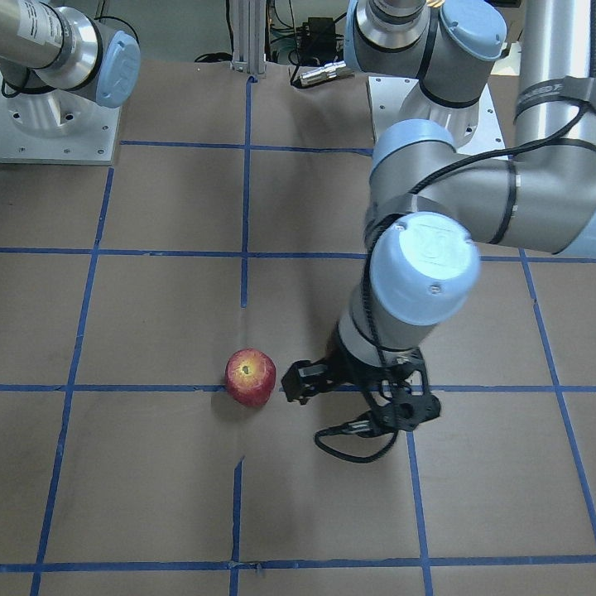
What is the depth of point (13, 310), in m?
0.901
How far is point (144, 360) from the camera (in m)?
0.869
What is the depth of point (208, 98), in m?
1.156
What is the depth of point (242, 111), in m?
1.143
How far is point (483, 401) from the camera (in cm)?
86.4
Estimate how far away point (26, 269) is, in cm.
93.9
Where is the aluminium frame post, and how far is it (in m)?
(248, 16), 1.088 m
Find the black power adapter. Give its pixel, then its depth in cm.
(318, 35), 221.9 cm
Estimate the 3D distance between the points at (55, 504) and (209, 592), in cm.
23.5
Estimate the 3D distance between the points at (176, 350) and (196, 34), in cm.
182.7
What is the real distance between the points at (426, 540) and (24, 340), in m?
0.647
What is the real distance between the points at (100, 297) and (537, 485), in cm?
70.7
